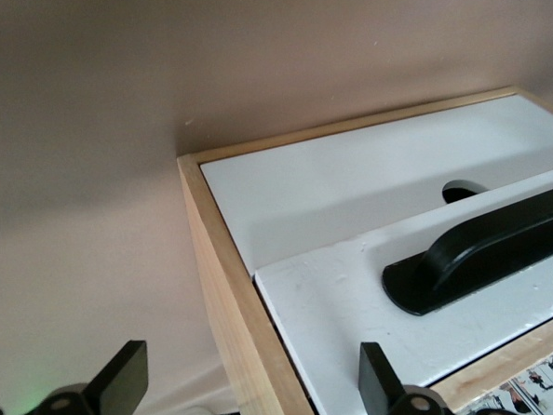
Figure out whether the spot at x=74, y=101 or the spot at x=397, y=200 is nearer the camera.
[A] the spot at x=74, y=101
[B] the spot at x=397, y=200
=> A
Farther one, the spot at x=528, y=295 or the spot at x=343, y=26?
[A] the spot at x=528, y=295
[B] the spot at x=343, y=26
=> B
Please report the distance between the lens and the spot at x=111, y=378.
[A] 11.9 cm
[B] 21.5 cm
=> A
